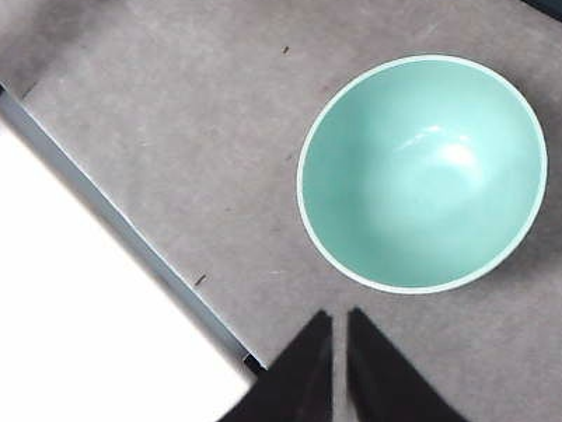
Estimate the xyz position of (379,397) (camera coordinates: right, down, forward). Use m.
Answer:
(0.013, 0.026, 0.087)

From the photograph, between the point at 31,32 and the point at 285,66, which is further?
the point at 31,32

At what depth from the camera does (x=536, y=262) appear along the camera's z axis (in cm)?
31.3

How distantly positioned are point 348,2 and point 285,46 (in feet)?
0.165

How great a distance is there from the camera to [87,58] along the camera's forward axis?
481 mm

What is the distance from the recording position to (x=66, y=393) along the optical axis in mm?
402

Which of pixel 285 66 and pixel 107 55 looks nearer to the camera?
pixel 285 66

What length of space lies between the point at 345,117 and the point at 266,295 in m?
0.114

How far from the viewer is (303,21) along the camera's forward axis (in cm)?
41.3

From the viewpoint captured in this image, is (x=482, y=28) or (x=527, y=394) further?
(x=482, y=28)

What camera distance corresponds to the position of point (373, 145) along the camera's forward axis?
34.7cm

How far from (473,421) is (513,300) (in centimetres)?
6.2

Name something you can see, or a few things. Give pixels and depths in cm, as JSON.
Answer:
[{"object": "bowl", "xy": [422, 174], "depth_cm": 34.7}]

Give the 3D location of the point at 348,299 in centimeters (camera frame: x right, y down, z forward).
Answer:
(3.7, 4.9, 34.9)

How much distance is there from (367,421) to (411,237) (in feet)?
0.834

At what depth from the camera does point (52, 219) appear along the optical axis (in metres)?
0.447

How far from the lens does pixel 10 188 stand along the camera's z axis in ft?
1.548

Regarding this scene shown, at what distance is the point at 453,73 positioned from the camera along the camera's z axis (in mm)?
303
